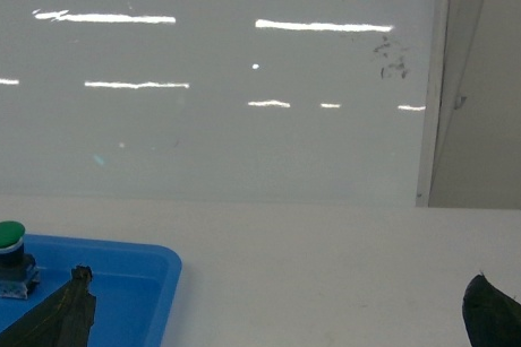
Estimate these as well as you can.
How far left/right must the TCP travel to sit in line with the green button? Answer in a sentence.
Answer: Compared with the fingertips, the green button sits off to the side by 23.1 centimeters left.
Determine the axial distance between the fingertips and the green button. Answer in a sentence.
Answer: In the pointing direction, the distance still to close between the jaws and the green button is 27.2 centimeters.
